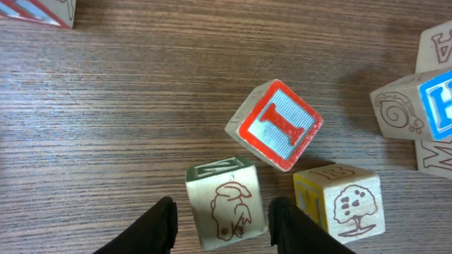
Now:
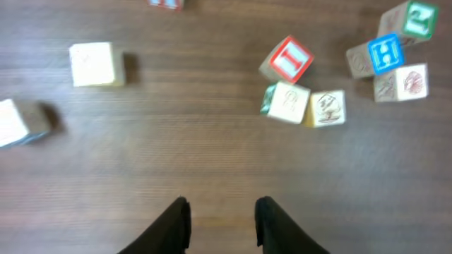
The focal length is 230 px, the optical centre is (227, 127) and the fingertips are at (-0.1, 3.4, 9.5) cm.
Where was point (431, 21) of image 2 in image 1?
out of view
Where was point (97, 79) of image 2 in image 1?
out of view
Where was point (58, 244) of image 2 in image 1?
out of view
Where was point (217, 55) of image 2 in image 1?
[146, 107]
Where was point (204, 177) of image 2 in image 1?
out of view
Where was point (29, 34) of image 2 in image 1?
out of view
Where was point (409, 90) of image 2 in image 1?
out of view
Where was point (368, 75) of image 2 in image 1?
[416, 136]
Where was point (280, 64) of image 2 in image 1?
[261, 134]
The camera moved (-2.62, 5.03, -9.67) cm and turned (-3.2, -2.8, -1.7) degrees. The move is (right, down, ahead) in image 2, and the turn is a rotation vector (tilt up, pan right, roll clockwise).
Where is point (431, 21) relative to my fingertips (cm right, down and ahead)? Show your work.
In image 1: out of view, so can't triangulate
Estimated depth ≈ 20.3 cm
Right of the camera ≈ 18.3 cm
Down from the camera ≈ -9.5 cm
From the fingertips = (right, down, depth) − fingertips = (18.3, -9.5, 20.3) − (-0.1, 3.4, 9.5) = (18.4, -12.9, 10.8) cm
Between the fingers? no
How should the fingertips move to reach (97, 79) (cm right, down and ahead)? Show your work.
In image 1: out of view, so can't triangulate
Estimated depth ≈ 17.8 cm
Right of the camera = (x − centre x) × depth ÷ focal length = (97 − 227) × 17.8 ÷ 230 = -10.1 cm
Down from the camera = (y − centre y) × depth ÷ focal length = (79 − 127) × 17.8 ÷ 230 = -3.7 cm
From the fingertips = (right, down, depth) − fingertips = (-10.1, -3.7, 17.8) − (-0.1, 3.4, 9.5) = (-10.0, -7.1, 8.3) cm
Between the fingers? no
